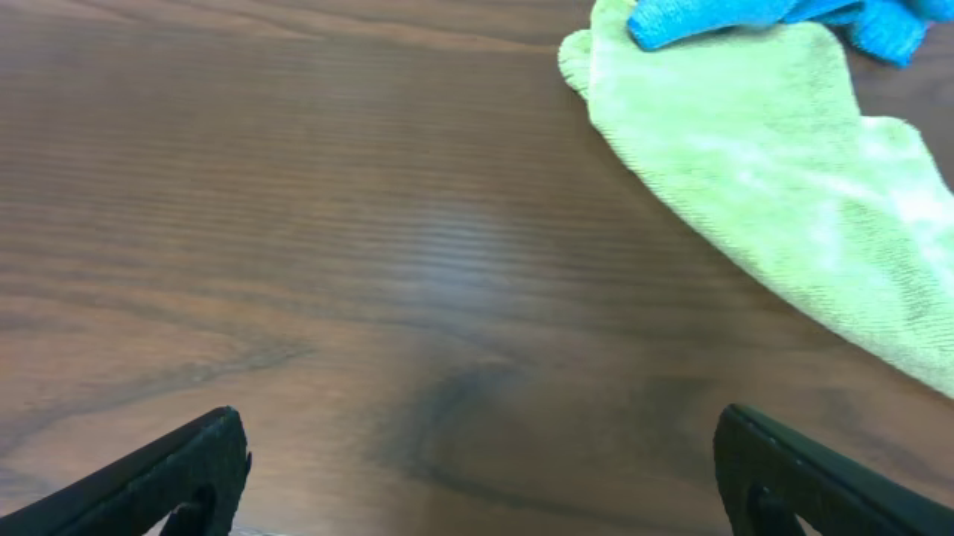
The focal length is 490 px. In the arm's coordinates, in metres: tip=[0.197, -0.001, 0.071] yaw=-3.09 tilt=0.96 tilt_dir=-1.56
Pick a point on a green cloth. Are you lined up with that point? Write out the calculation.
Green cloth: pixel (799, 180)
Going straight down, the gripper lands at: (457, 487)
Error right in the picture ≈ 0.152 m
Error up in the picture ≈ 0.127 m
Picture right, in the arm's axes = (cos(yaw), sin(yaw)) = (cos(-3.09), sin(-3.09)) = (-0.999, -0.052)
Picture up, in the arm's axes = (-sin(yaw), cos(yaw)) = (0.052, -0.999)
Move = error right × picture right + error up × picture up = 0.152 × (-0.999, -0.052) + 0.127 × (0.052, -0.999) = (-0.145, -0.135) m
New position = tip + move = (0.197, -0.001) + (-0.145, -0.135) = (0.052, -0.136) m
Length of the move = √((-0.145)² + (-0.135)²) = 0.198 m
Lined up (within 0.02 m)? 0.198 ≥ 0.02, so no
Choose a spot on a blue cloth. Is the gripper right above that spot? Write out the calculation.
Blue cloth: pixel (886, 24)
Going straight down, the gripper lands at: (457, 487)
Error right in the picture ≈ 0.249 m
Error up in the picture ≈ 0.253 m
Picture right, in the arm's axes = (cos(yaw), sin(yaw)) = (cos(-3.09), sin(-3.09)) = (-0.999, -0.052)
Picture up, in the arm's axes = (-sin(yaw), cos(yaw)) = (0.052, -0.999)
Move = error right × picture right + error up × picture up = 0.249 × (-0.999, -0.052) + 0.253 × (0.052, -0.999) = (-0.236, -0.266) m
New position = tip + move = (0.197, -0.001) + (-0.236, -0.266) = (-0.039, -0.267) m
Length of the move = √((-0.236)² + (-0.266)²) = 0.356 m
Lined up (within 0.02 m)? 0.356 ≥ 0.02, so no
